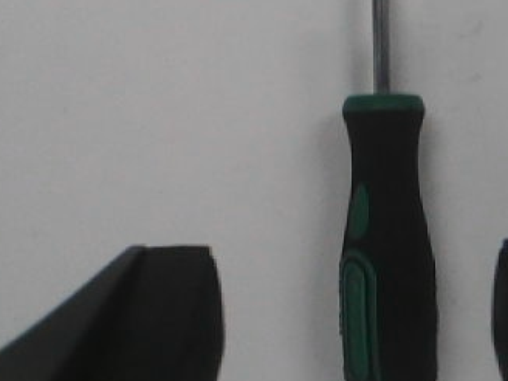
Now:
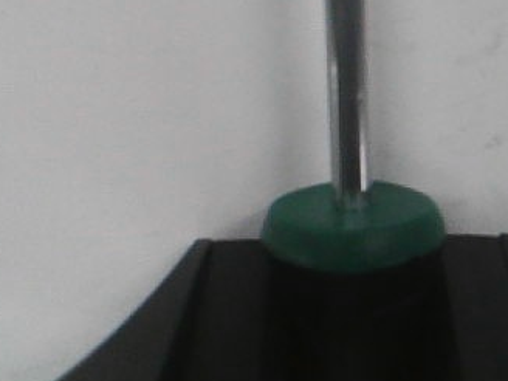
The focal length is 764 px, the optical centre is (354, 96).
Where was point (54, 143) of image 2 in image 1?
[286, 56]
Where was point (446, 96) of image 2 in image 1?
[471, 55]
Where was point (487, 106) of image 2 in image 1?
[490, 62]
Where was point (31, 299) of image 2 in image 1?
[262, 131]
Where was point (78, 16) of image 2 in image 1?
[306, 0]
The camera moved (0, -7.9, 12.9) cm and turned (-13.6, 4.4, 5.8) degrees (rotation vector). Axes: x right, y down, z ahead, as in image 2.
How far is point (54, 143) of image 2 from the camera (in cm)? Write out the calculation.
Match in image 1: (286, 56)
Lens distortion: small
With the camera's turn undone = (286, 56) rotated by (13.6, -4.4, -5.8) degrees = (209, -122)
Shift in y = -122 - 143 = -265 px
Pixels from centre = -122 - 96 = -218 px
Depth = (focal length × move down - pixels from centre × move ahead) / shift = (764 × (-7.9) - (-218) × 12.9) / (-265) = (-6035.6 - (-2812.2)) / (-265) = -3223.4 / (-265) = 12.2 cm
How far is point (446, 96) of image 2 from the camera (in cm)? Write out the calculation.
Match in image 1: (471, 55)
Lens distortion: small
With the camera's turn undone = (471, 55) rotated by (13.6, -4.4, -5.8) degrees = (401, -141)
Shift in y = -141 - 96 = -237 px
Pixels from centre = -141 - 96 = -237 px
Depth = (focal length × move down - pixels from centre × move ahead) / shift = (764 × (-7.9) - (-237) × 12.9) / (-237) = (-6035.6 - (-3057.3)) / (-237) = -2978.3 / (-237) = 12.6 cm
